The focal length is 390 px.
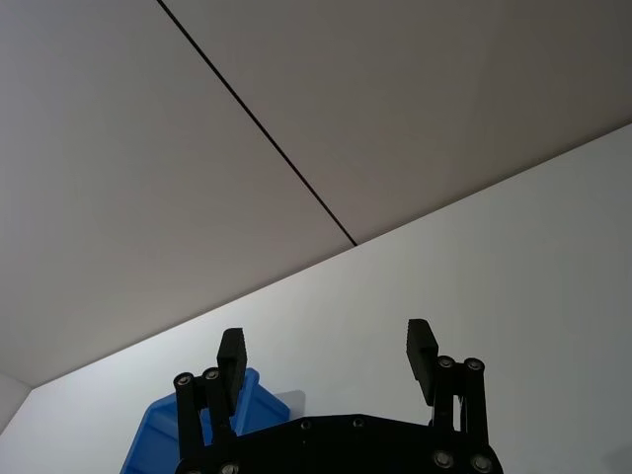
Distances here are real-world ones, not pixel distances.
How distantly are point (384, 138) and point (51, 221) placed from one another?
54.6cm

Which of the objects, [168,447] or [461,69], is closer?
[461,69]

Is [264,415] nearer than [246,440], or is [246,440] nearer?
[246,440]

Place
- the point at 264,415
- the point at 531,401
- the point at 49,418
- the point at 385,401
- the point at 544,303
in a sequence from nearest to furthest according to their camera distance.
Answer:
1. the point at 531,401
2. the point at 544,303
3. the point at 385,401
4. the point at 264,415
5. the point at 49,418

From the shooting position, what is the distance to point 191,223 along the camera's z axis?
1.976 feet

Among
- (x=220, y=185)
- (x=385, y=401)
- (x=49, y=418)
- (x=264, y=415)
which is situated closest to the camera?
(x=385, y=401)

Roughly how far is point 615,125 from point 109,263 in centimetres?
76.6

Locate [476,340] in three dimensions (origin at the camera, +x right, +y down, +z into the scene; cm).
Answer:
(15.2, 9.6, 36.2)

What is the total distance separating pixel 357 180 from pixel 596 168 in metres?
0.269

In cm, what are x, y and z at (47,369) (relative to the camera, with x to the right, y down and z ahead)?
(-67.5, 33.6, 97.7)

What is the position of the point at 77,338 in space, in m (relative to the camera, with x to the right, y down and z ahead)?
(-0.527, 0.225, 0.860)

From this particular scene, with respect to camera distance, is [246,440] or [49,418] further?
[49,418]

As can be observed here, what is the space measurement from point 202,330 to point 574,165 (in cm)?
60.0

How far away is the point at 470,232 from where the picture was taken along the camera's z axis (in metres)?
0.464

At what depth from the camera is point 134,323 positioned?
798 mm

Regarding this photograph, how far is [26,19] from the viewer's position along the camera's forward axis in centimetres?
42.7

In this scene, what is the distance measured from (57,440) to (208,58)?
741 mm

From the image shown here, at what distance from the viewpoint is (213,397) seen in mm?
136

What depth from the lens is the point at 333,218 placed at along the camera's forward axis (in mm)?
568

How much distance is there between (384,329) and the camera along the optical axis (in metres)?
0.439

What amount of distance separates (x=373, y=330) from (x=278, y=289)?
0.220m

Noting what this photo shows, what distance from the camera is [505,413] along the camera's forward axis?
0.997 feet

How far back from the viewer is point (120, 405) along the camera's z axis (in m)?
0.673
